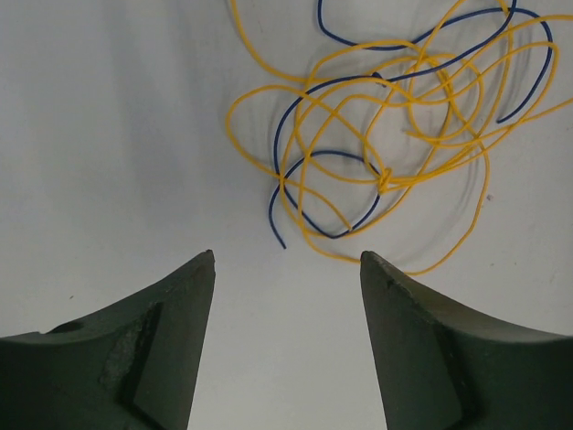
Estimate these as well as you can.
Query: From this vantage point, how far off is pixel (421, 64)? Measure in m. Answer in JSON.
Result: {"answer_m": 0.190}
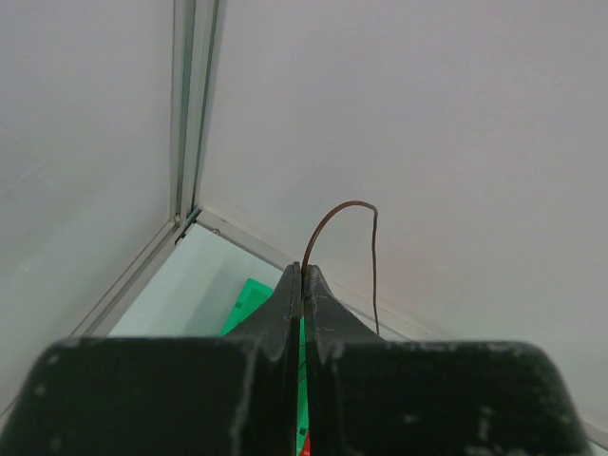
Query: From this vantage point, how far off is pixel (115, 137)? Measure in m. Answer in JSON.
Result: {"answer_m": 0.318}
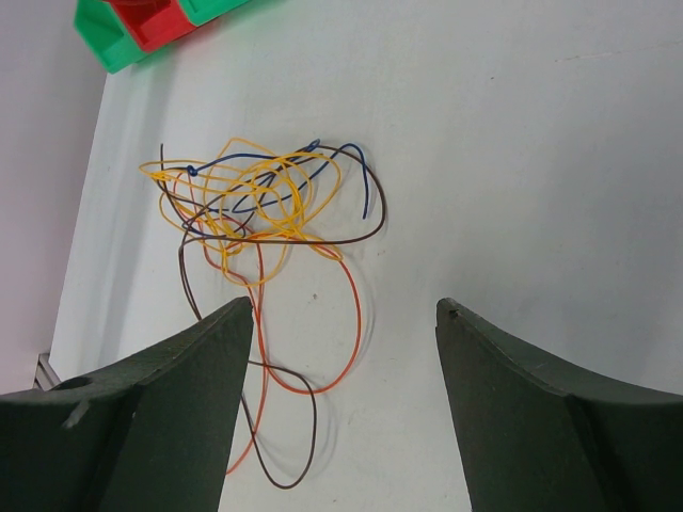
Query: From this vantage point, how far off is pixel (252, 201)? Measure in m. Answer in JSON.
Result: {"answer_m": 0.345}
